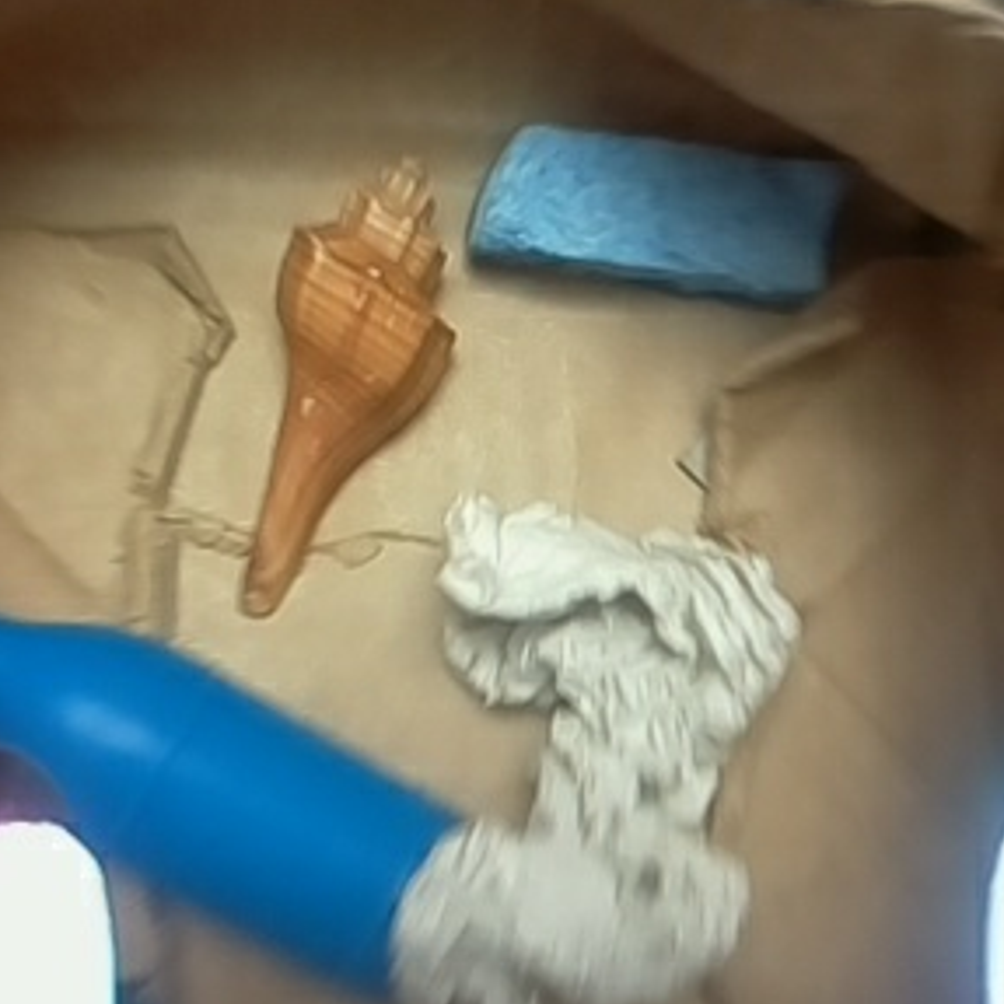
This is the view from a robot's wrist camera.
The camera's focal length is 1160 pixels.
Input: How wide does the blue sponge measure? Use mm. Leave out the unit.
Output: 30
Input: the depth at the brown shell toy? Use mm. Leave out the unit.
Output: 213
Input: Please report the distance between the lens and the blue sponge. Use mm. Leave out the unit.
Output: 227
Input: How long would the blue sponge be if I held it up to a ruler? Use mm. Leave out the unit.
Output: 68
